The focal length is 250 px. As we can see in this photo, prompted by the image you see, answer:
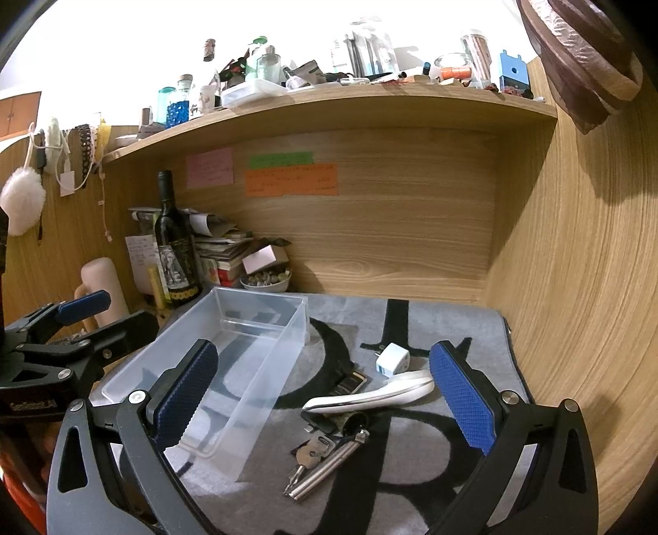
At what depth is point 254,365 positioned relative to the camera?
333mm

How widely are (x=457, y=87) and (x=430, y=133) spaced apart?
0.216 meters

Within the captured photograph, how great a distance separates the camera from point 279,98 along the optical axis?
0.240 metres

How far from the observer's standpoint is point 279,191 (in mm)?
510

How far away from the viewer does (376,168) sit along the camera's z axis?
444mm

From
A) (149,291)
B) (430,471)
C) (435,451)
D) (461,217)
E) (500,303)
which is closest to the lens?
(430,471)

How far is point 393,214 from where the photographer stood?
1.539 ft

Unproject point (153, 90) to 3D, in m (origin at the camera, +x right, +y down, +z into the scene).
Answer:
(-0.512, -0.552, 0.489)

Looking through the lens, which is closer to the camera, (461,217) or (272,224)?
(461,217)

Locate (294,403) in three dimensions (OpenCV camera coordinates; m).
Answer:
(-0.033, 0.155, 0.273)

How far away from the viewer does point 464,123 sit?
0.299 m

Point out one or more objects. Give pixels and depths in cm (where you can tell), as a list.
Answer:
- white plug adapter [393,359]: 29.6 cm
- dark lighter [350,385]: 28.7 cm
- metal rod [325,471]: 18.2 cm
- clear plastic bin [230,420]

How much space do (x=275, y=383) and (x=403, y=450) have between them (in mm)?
160

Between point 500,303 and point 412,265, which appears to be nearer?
point 500,303

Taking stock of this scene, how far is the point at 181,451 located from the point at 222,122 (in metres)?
0.405

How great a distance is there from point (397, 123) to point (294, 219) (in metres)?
0.284

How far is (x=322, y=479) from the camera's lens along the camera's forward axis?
6.96 inches

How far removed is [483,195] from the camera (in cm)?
39.9
